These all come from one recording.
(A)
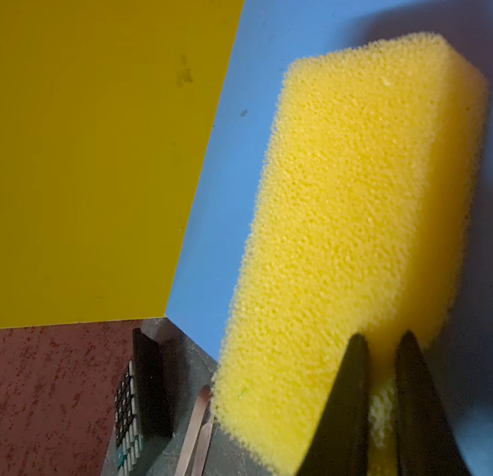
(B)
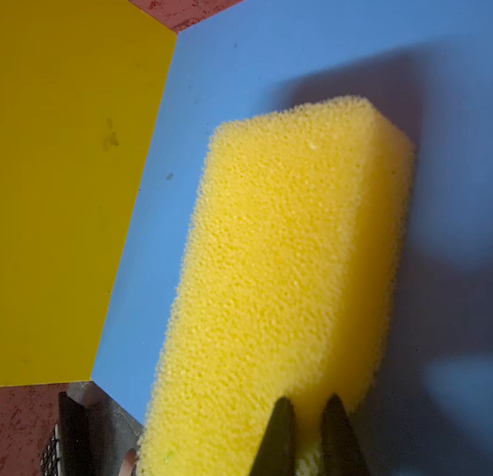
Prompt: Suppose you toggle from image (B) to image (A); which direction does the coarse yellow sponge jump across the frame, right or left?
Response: right

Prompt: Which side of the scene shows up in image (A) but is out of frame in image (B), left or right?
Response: left

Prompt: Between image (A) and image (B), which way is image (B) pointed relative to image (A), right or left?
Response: right

